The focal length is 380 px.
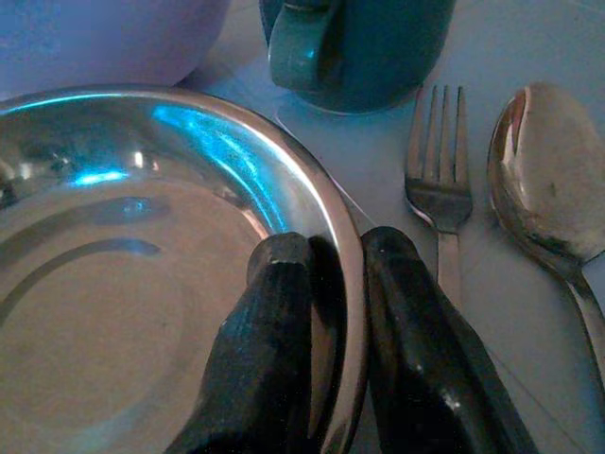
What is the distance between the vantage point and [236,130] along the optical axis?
0.390 feet

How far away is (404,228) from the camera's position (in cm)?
12.1

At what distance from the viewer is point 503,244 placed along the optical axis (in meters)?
0.117

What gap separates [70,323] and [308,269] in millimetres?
81

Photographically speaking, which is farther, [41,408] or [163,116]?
[163,116]

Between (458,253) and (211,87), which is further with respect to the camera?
(211,87)

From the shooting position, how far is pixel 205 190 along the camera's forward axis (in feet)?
0.453

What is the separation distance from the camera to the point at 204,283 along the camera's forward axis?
121 mm

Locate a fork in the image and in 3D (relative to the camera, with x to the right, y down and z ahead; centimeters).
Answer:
[437,188], at (4.4, -1.0, 12.6)

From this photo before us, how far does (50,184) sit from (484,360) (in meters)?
0.150

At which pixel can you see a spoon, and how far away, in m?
(543, 179), 0.117 m

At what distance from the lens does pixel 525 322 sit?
10.3 centimetres

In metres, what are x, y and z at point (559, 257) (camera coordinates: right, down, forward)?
(0.072, 0.011, 0.108)

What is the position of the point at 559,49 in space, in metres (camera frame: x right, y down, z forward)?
(0.123, -0.082, 0.186)

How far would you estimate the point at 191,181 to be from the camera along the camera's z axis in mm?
139

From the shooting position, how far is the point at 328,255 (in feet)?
0.308

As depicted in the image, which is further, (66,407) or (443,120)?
(443,120)
